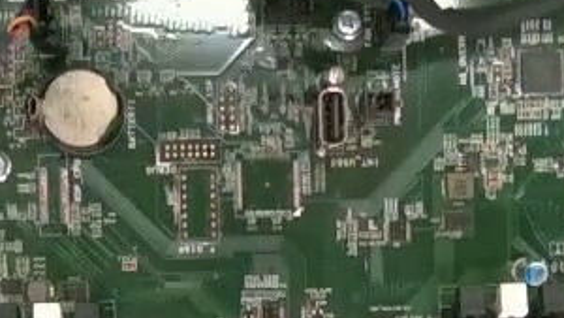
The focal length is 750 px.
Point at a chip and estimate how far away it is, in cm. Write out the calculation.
Position in the image: (542, 64)
Edge pixels: (542, 47), (542, 95)
Span in pixels = 95 - 47 = 48 px
Physical span ≈ 1.3 cm
Depth = focal length * physical span / span in pixels = 750 * 1.3 / 48 = 20.3 cm
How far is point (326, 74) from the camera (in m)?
0.188
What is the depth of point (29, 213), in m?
0.200
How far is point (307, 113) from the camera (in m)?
0.200
